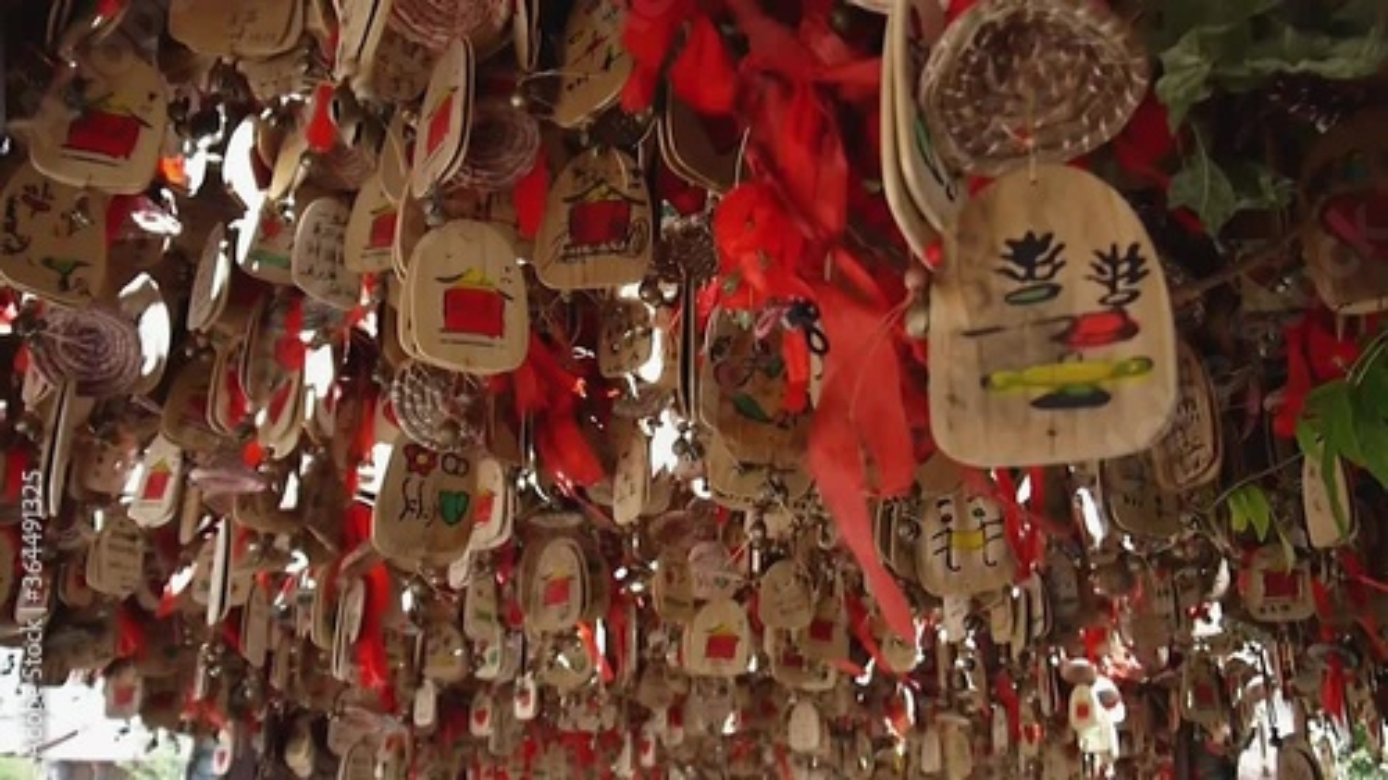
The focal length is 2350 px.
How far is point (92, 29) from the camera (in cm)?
105.4
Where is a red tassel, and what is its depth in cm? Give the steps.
Position in the image: (531, 198)
Edge pixels: (523, 237), (542, 151)
Size in pixels = √((542 − 523)² + (237 − 151)²) = 88 px
Physical size ≈ 4.2 cm
Depth = focal length × physical size ÷ size in pixels = 2350 × 4.2 ÷ 88 = 112.2 cm
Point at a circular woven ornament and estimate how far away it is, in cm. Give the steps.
Position in the image: (87, 351)
Edge pixels: (34, 337), (142, 362)
Size in pixels = √((142 − 34)² + (362 − 337)²) = 111 px
Physical size ≈ 6.1 cm
Depth = focal length × physical size ÷ size in pixels = 2350 × 6.1 ÷ 111 = 129.1 cm
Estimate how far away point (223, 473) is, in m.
1.488
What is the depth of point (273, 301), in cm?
134.2
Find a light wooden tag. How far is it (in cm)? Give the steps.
Position in the image: (1050, 326)
Edge pixels: (1045, 464), (1053, 167)
Size in pixels = √((1053 − 1045)² + (464 − 167)²) = 297 px
Physical size ≈ 10.2 cm
Depth = focal length × physical size ÷ size in pixels = 2350 × 10.2 ÷ 297 = 80.7 cm
